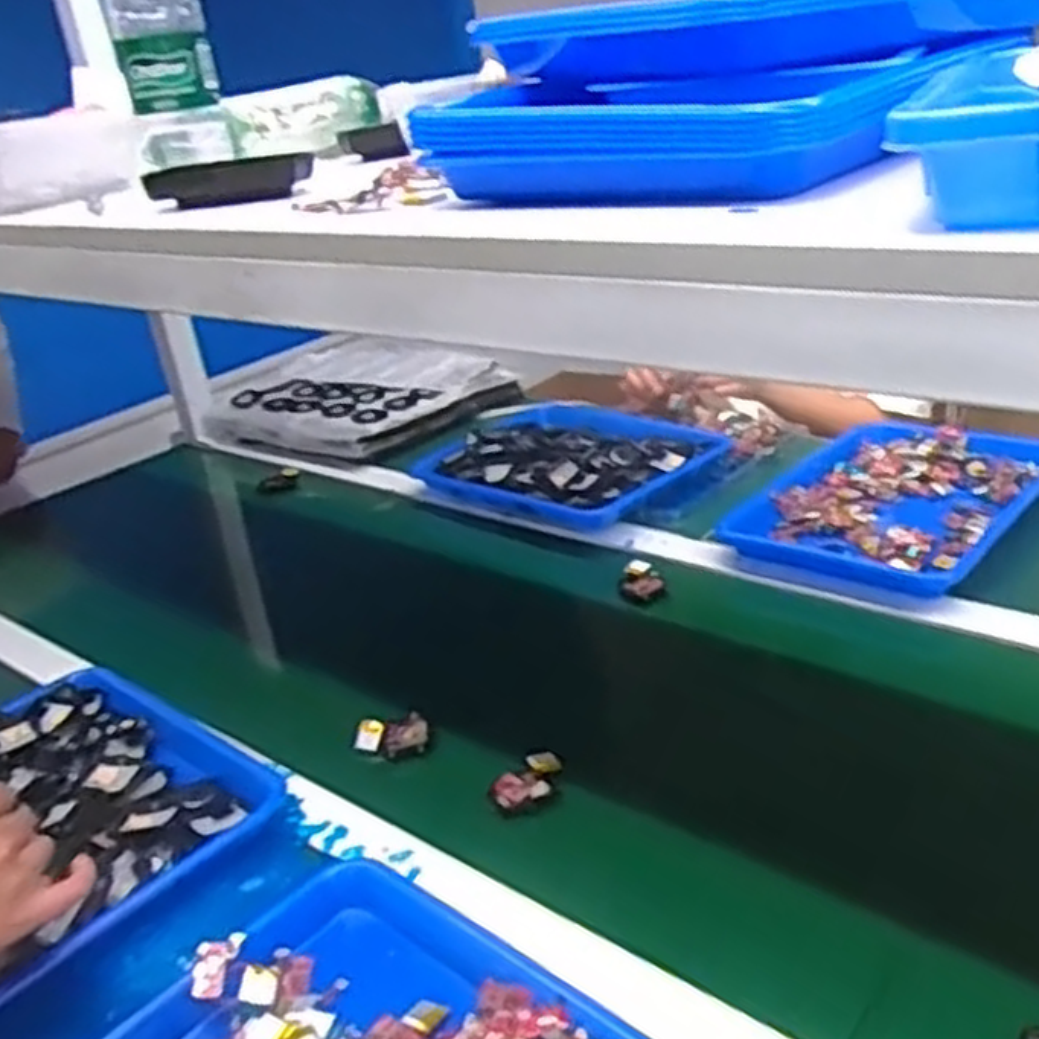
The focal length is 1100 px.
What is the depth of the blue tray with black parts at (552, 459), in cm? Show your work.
Edges: (413, 476), (730, 447)
True size ~ 38.0 cm
Size in pixels = sqrt((730 - 413)**2 + (476 - 447)**2) = 318 px
Depth = focal length * true size / size in pixels = 1100 * 38.0 / 318 = 131.4 cm
